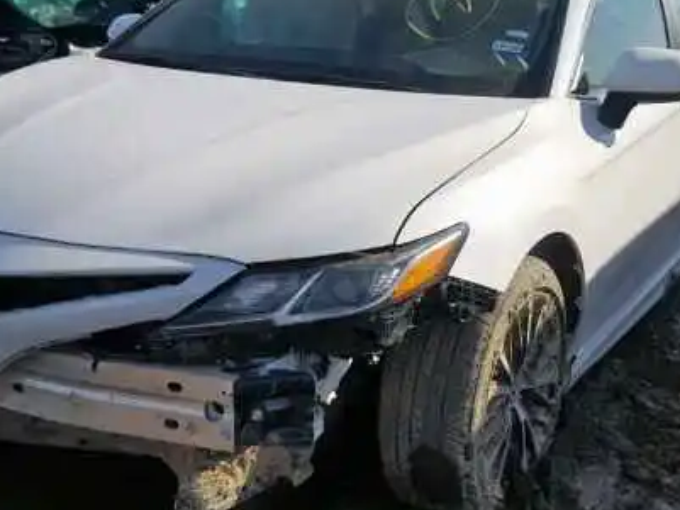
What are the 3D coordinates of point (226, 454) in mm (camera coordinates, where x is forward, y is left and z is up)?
(2683, 249, -438)

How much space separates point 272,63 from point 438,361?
1.23 meters

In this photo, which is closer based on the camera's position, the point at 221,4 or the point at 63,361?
the point at 63,361

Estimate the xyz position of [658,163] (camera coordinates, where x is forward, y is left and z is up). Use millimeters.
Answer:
(3999, -1035, 299)

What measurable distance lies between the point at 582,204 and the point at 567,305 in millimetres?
313

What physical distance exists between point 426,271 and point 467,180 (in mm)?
313

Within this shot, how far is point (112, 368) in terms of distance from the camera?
2592mm

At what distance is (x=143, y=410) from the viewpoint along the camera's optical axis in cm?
259

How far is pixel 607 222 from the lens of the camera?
3.60 meters

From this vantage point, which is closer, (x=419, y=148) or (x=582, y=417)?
(x=419, y=148)

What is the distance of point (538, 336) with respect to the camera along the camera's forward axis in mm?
3300

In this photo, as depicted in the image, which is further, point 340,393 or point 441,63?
point 441,63

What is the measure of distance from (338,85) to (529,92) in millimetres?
554

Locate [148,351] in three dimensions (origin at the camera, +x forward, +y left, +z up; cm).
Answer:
(261, 41, -21)

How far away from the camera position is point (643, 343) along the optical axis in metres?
4.58

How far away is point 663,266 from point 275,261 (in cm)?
215

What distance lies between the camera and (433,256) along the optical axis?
272 centimetres

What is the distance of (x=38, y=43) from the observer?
682 cm

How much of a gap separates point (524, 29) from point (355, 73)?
0.52 metres

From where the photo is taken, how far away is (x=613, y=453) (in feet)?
12.2

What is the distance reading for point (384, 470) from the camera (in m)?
3.07
